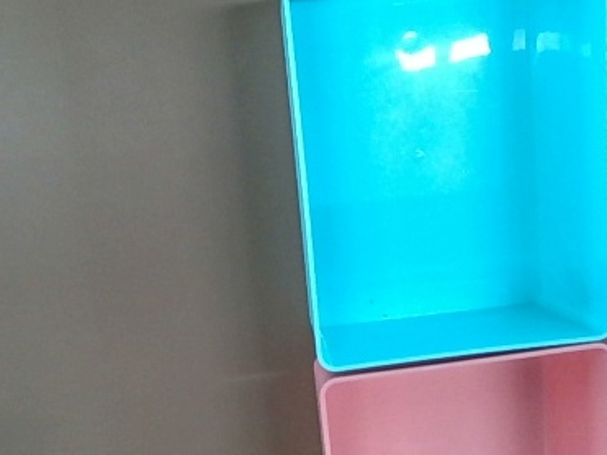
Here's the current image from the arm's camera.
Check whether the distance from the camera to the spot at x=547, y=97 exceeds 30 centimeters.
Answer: yes
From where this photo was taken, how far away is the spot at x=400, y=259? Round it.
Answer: 60 centimeters
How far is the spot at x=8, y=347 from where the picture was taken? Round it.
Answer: 56 centimeters
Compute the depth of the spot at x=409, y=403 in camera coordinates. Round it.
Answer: 61 centimeters
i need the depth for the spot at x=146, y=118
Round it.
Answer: 56 centimeters
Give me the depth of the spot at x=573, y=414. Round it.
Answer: 58 centimeters
